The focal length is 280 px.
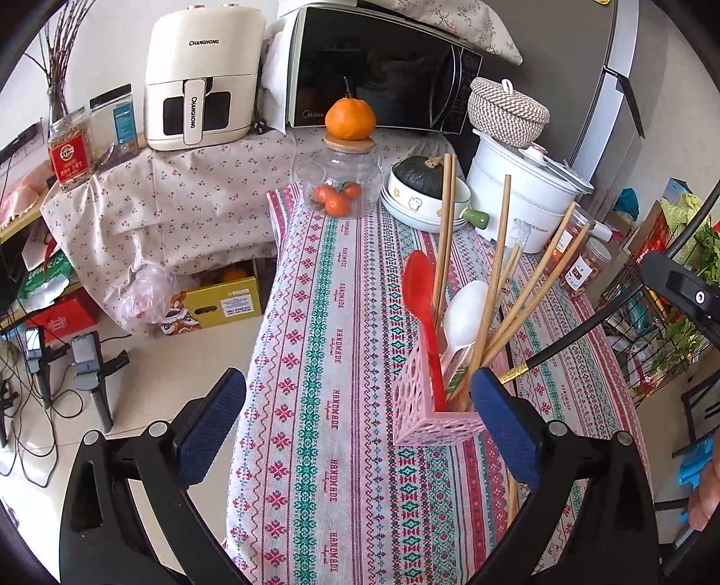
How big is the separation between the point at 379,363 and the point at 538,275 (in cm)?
18.4

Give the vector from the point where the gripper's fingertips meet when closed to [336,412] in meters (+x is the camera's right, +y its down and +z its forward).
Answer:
(-0.022, 0.078, 0.118)

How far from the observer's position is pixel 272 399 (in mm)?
246

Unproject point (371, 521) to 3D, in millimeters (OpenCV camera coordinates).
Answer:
(10, 196, 179)

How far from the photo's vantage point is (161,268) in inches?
17.24

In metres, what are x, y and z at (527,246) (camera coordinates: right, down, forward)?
(0.326, -0.092, 0.465)

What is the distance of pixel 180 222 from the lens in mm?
447

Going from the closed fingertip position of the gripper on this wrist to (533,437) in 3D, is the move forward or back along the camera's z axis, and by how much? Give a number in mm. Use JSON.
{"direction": "back", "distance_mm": 69}

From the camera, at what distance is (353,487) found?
20.1 cm

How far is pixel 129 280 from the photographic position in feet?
1.517

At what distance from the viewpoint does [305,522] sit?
0.171 m

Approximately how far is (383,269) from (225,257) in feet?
1.224

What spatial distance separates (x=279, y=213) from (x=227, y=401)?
51.2 cm

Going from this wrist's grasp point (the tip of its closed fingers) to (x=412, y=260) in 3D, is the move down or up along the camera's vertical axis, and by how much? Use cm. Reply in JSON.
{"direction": "up", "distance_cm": 5.6}

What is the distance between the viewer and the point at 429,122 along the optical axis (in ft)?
1.829

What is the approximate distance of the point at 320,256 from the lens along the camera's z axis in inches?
15.17

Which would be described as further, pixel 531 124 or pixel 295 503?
pixel 531 124

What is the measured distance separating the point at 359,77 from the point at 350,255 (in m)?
0.353

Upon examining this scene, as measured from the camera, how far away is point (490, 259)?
1.491 ft

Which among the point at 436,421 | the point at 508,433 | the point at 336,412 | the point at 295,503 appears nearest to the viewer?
the point at 508,433

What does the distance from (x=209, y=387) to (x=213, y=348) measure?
0.100 m

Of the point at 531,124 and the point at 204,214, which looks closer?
the point at 531,124

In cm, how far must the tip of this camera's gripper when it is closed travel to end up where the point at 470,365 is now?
11.4

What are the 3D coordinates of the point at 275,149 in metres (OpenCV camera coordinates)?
(-0.167, -0.287, 0.477)

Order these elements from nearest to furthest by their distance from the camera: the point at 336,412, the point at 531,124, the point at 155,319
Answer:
the point at 336,412, the point at 531,124, the point at 155,319

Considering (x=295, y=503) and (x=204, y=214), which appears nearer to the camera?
(x=295, y=503)

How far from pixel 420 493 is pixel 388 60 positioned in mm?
666
